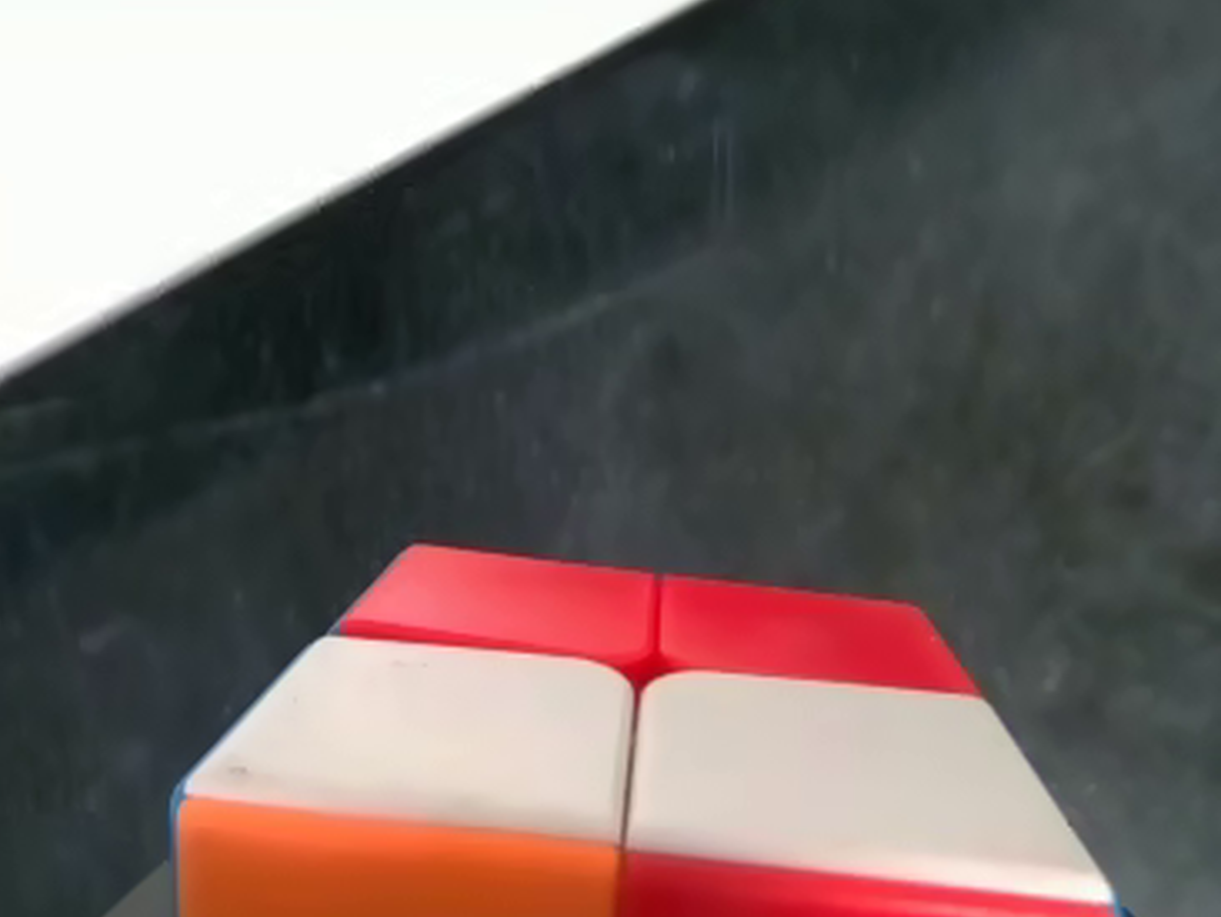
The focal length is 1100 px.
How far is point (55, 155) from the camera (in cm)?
29.6
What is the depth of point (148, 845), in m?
0.338
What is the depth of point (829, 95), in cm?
37.0
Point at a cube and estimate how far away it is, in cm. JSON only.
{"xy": [455, 798], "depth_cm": 6.8}
